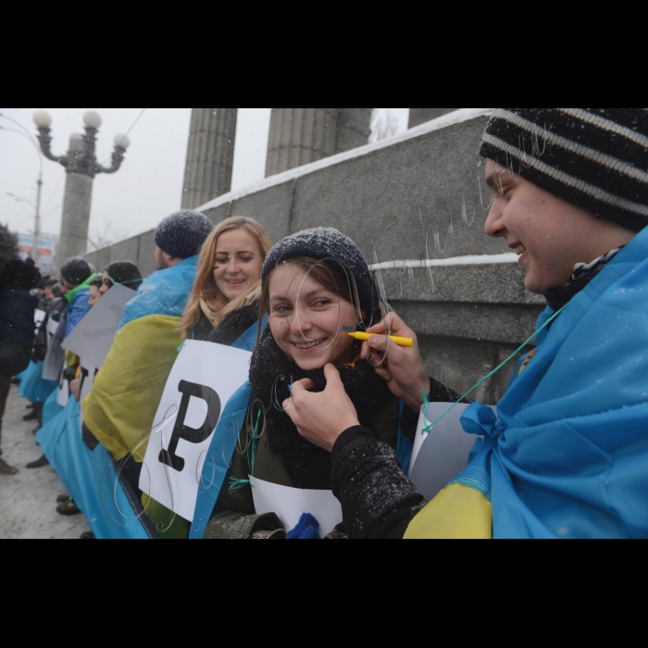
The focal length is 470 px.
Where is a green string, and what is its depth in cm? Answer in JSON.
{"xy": [490, 376], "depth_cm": 90.6}
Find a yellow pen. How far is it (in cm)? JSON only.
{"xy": [391, 337], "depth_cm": 90.1}
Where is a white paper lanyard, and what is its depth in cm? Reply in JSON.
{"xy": [191, 421], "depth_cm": 104.5}
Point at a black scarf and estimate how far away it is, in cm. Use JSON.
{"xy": [281, 425], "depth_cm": 105.9}
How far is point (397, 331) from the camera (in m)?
0.92
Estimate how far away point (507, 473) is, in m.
0.69
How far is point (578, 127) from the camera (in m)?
0.66
